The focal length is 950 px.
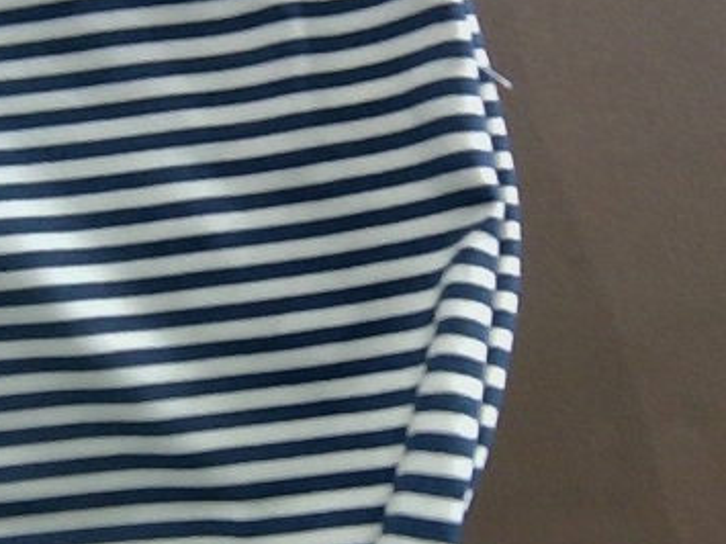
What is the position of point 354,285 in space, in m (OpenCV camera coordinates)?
(-0.002, 0.003, 0.181)

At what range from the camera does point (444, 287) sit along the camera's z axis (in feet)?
0.585

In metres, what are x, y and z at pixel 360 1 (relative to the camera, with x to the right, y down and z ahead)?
(0.000, -0.053, 0.185)

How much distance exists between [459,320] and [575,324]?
0.85 inches

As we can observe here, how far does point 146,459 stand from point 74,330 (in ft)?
0.093

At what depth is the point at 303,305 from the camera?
18.1 cm

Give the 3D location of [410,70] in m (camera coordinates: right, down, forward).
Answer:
(0.009, -0.039, 0.183)

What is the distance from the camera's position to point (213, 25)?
0.612ft

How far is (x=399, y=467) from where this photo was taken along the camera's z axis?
0.557 ft

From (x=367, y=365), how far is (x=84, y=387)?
2.13 inches

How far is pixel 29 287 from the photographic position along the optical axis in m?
0.179

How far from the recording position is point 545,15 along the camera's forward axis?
17.7 cm

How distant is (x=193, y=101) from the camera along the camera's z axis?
0.187 meters

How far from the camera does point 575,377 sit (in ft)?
0.582

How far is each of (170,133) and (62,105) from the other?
2.3 centimetres

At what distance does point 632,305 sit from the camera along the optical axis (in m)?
0.179

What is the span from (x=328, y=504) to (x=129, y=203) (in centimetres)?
6.9

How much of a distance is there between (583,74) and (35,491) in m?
0.129
